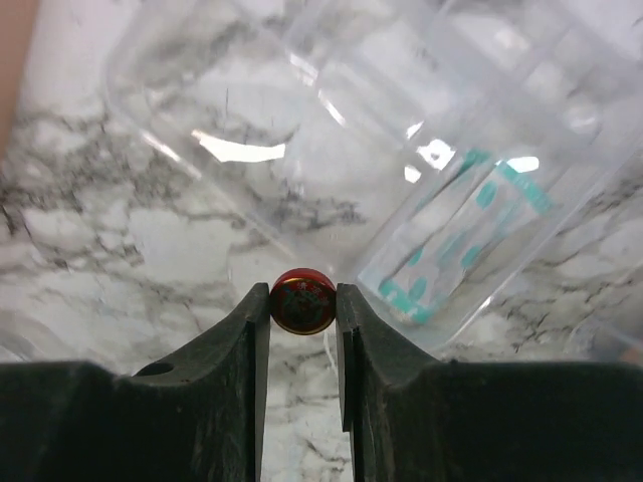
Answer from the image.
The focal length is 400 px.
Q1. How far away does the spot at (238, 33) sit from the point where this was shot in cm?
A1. 19.1 cm

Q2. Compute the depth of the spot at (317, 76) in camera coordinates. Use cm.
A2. 19.3 cm

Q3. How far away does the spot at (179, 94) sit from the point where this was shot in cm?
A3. 19.8 cm

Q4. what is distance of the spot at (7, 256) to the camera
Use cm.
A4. 21.8 cm

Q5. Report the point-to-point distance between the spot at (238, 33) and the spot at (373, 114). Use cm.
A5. 7.7 cm

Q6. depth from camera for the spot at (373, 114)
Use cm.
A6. 19.5 cm

